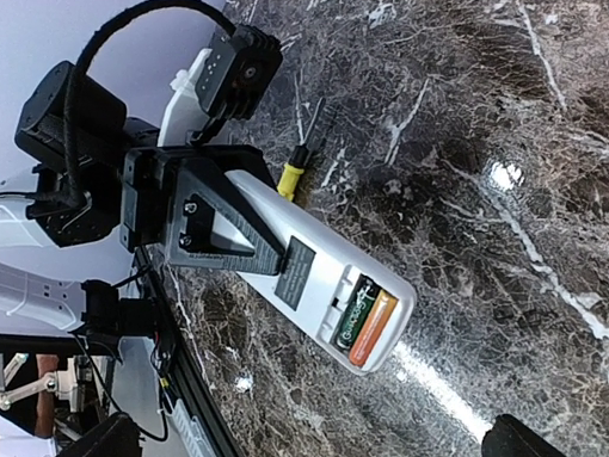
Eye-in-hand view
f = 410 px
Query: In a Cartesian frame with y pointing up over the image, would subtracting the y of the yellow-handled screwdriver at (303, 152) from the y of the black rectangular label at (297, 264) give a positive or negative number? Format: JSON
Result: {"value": "negative"}
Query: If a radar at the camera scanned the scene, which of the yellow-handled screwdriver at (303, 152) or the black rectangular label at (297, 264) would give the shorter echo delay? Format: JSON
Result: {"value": "the black rectangular label"}
